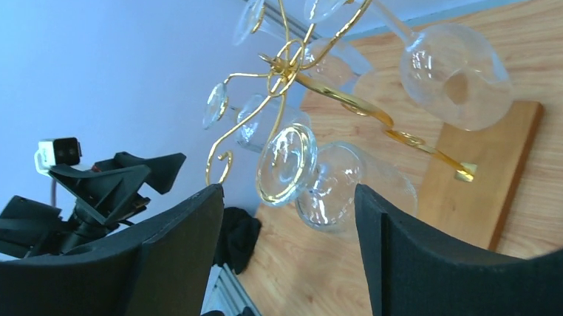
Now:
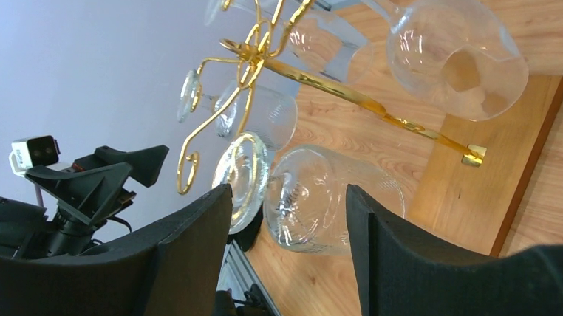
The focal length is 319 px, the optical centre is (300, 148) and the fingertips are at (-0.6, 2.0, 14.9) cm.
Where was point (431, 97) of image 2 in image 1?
[435, 106]
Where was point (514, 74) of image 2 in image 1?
[502, 94]
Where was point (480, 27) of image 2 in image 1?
[477, 52]
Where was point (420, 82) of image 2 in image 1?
[427, 93]
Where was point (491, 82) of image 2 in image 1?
[483, 99]
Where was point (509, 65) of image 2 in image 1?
[498, 86]
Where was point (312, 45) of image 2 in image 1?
[324, 69]
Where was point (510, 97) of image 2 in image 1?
[499, 112]
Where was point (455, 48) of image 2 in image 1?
[455, 69]
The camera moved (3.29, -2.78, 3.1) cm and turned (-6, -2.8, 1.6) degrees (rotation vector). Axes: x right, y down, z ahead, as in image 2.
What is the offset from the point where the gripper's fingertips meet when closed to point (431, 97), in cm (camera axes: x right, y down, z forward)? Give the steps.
In image 1: (435, 106)
Lens distortion: small
Without the rotation = (435, 106) rotated by (6, 2.8, -1.6) degrees = (455, 66)
Shift in y = 66 - 97 = -31 px
Pixels from centre = 66 - 148 = -82 px
Depth = (focal length · move down - pixels from centre · move ahead) / shift = (319 · (-2.78) - (-82) · 3.1) / (-31) = (-886.82 - (-254.2)) / (-31) = -632.62 / (-31) = 20.4 cm
Right of the camera = (x - centre x) · depth / focal length = (431 - 300) · 20.4 / 319 = 8.4 cm
Down from the camera = (y - centre y) · depth / focal length = (97 - 148) · 20.4 / 319 = -3.3 cm
From the fingertips = (right, down, depth) - fingertips = (8.4, -3.3, 20.4) - (-0.6, 2.0, 14.9) = (9.0, -5.3, 5.5) cm
Between the fingers? no
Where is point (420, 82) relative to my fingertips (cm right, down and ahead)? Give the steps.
In image 1: (427, 93)
Lens distortion: small
Without the rotation = (427, 93) rotated by (6, 2.8, -1.6) degrees = (447, 52)
Shift in y = 52 - 82 = -30 px
Pixels from centre = 52 - 148 = -96 px
Depth = (focal length · move down - pixels from centre · move ahead) / shift = (319 · (-2.78) - (-96) · 3.1) / (-30) = (-886.82 - (-297.6)) / (-30) = -589.22 / (-30) = 19.6 cm
Right of the camera = (x - centre x) · depth / focal length = (420 - 300) · 19.6 / 319 = 7.4 cm
Down from the camera = (y - centre y) · depth / focal length = (82 - 148) · 19.6 / 319 = -4.1 cm
From the fingertips = (right, down, depth) - fingertips = (7.4, -4.1, 19.6) - (-0.6, 2.0, 14.9) = (8.0, -6.1, 4.7) cm
Between the fingers? no
